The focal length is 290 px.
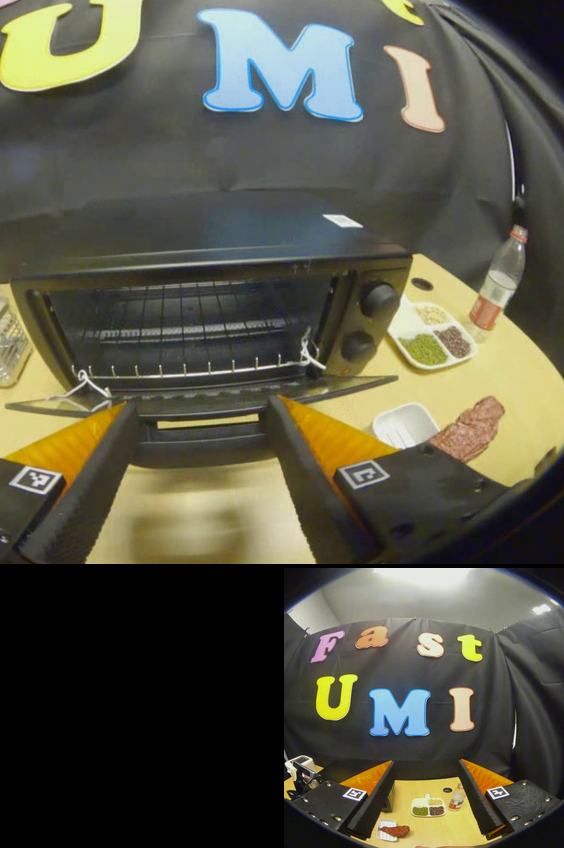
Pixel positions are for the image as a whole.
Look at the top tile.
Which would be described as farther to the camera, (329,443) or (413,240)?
(413,240)

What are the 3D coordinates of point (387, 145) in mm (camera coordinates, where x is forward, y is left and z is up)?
(545, -256, 326)

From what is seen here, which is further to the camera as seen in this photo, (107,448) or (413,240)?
(413,240)

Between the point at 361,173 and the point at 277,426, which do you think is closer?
the point at 277,426

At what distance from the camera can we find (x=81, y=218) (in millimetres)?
275

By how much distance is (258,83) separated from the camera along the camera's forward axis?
15.77 inches

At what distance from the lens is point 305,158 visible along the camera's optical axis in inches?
20.07

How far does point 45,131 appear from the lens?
29.6 cm

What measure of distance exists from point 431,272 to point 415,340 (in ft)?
1.084

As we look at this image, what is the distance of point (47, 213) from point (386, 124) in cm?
71.7

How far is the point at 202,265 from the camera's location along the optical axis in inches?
7.46

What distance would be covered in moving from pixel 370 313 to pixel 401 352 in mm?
179

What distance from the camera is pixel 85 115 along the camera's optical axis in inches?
12.49

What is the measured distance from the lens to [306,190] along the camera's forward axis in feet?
1.807

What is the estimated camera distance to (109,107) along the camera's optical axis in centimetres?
32.6

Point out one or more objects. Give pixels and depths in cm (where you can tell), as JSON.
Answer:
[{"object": "small white dish", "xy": [402, 422], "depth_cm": 27.1}, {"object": "bottle", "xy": [495, 284]}, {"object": "black electric oven", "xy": [203, 242], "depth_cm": 22.4}, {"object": "dark door handle", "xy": [203, 443], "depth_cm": 12.5}]

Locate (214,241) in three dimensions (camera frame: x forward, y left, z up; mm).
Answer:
(230, 55, 38)

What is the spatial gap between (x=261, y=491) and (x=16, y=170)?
2.109ft
